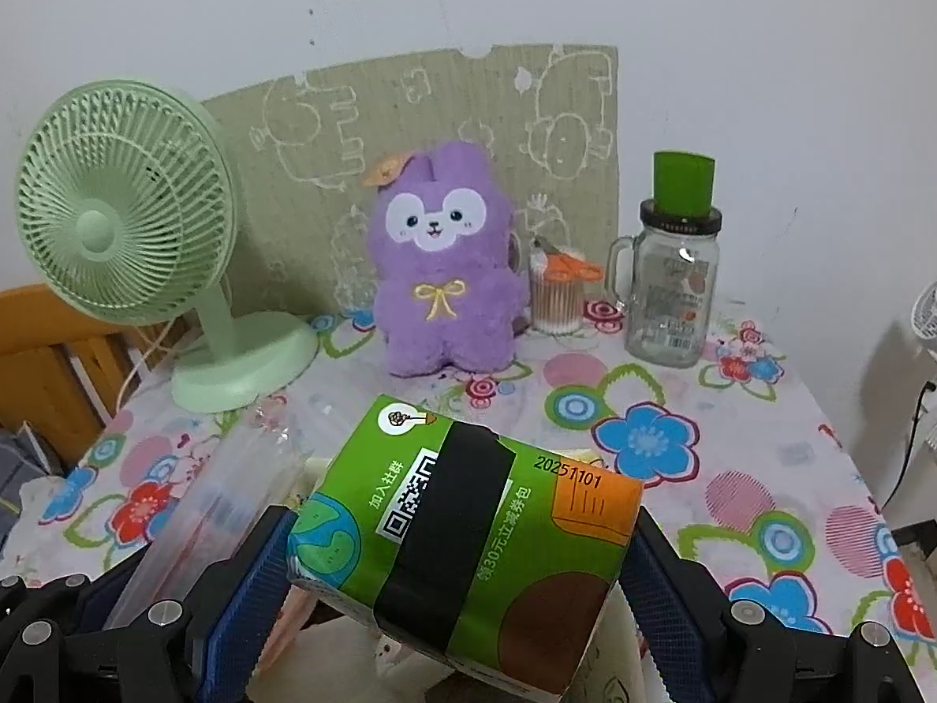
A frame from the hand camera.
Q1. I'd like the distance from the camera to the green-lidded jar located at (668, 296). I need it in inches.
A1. The green-lidded jar located at (668, 296) sits about 14.8 inches away.

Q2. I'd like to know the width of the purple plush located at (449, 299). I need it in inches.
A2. roughly 4.8 inches

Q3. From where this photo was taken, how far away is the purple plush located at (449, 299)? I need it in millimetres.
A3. It's roughly 405 millimetres from the lens.

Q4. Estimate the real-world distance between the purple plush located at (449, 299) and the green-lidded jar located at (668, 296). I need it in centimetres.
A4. Estimated: 18.5 centimetres.

